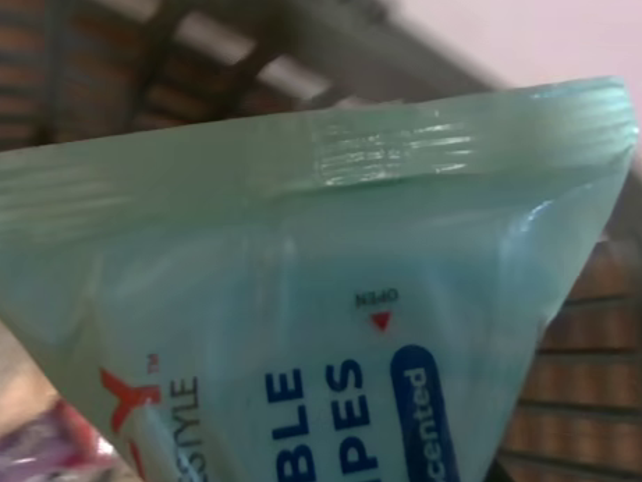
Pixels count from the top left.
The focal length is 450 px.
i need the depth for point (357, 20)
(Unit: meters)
0.170
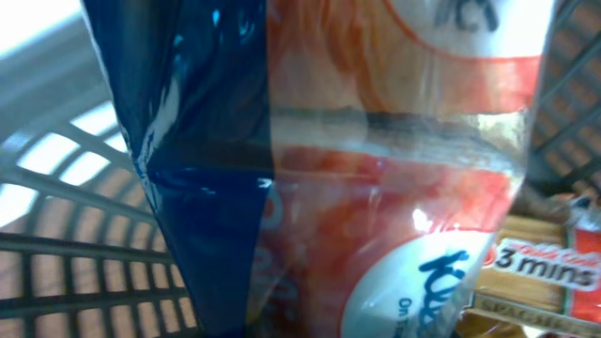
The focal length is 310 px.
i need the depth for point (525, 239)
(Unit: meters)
0.213
